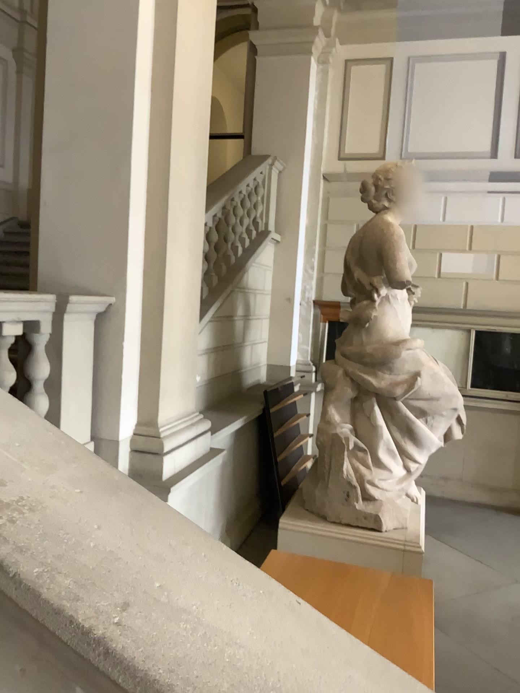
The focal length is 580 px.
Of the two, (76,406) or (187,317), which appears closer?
(76,406)

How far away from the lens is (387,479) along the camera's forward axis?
4.88 m

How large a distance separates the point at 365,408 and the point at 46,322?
2928mm

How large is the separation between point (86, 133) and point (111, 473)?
281cm

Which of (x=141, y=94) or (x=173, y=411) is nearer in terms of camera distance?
(x=141, y=94)

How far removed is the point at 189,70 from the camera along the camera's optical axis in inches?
132

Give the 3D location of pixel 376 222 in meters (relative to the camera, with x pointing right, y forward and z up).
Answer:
(1.00, 4.96, 1.00)

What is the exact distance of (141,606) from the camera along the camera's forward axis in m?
0.62

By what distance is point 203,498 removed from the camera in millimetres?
3816

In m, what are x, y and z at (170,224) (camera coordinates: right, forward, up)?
(-0.53, 3.52, 0.69)

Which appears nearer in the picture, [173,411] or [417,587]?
[417,587]

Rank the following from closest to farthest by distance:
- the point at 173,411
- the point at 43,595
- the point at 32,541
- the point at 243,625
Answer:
the point at 43,595
the point at 32,541
the point at 243,625
the point at 173,411

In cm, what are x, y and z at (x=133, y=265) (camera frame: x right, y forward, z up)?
(-72, 330, 42)

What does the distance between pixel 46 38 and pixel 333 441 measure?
11.6 ft

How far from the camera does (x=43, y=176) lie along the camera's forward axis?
3.30 m

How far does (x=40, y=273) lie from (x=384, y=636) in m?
2.54

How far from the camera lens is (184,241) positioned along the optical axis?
11.8 ft

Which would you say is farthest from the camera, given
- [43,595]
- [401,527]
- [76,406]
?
[401,527]

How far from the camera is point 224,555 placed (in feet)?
2.65

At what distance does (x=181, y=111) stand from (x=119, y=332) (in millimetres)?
1344

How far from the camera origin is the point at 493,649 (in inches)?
162

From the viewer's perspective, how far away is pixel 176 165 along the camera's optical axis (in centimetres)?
346

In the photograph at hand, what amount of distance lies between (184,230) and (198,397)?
3.86 feet
